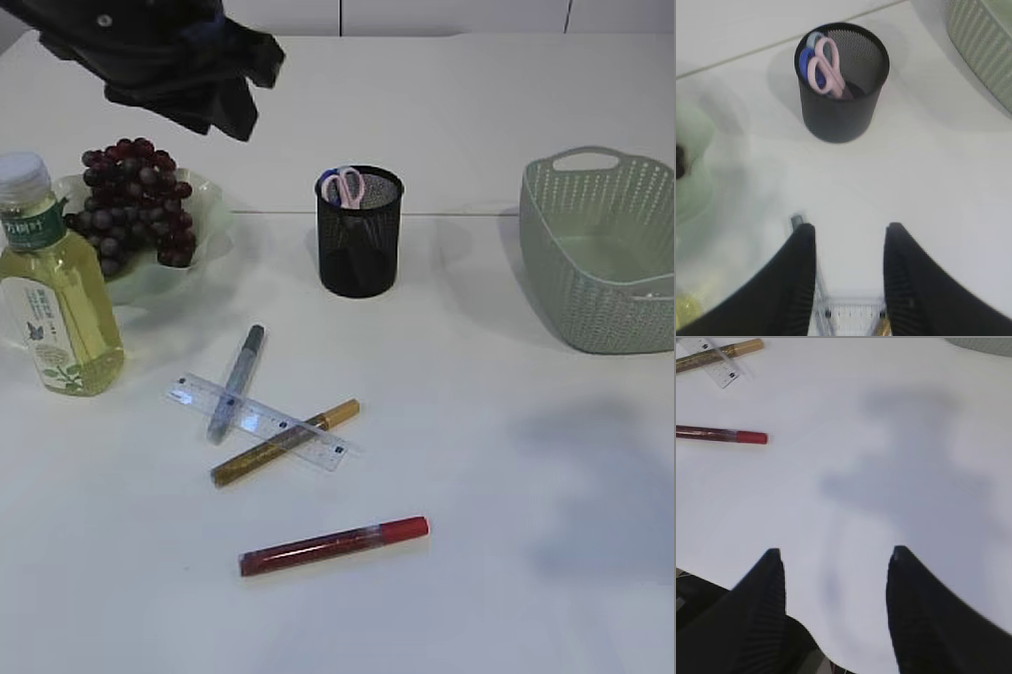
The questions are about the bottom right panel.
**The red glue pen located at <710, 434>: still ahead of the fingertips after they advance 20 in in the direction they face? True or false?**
False

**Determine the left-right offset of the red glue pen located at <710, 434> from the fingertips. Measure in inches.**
5.3 in to the left

